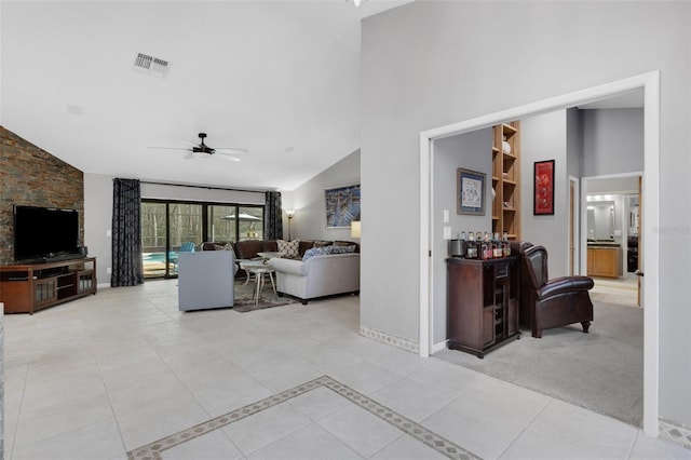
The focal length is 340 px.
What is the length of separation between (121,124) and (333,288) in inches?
163

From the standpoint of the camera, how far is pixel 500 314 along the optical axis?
338 centimetres

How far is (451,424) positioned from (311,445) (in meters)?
0.84

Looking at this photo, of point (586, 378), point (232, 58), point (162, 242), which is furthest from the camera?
point (162, 242)

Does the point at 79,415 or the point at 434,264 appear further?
the point at 434,264

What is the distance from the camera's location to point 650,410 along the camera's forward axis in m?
1.92

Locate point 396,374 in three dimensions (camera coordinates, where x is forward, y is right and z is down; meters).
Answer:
(2.72, 0.41, 1.15)

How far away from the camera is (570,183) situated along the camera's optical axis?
6125mm

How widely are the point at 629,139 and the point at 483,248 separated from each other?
486 centimetres

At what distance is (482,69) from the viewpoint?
2.69 meters

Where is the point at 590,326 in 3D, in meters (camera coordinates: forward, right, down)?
(3.96, 2.85, 1.13)

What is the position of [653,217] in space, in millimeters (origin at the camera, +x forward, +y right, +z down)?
(1888, 1710, -69)

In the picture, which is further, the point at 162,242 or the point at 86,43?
the point at 162,242

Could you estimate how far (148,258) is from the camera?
778cm

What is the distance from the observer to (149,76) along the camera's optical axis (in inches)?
167

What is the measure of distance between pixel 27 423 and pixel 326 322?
9.04 ft

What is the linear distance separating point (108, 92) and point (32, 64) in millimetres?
743

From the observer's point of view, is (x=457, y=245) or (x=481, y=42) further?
(x=457, y=245)

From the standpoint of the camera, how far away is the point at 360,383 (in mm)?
2549

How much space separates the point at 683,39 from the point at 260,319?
4.46 meters

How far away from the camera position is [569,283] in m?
3.70

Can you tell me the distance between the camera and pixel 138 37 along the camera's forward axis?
11.9 feet

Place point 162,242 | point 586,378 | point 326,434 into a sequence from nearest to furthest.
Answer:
point 326,434
point 586,378
point 162,242
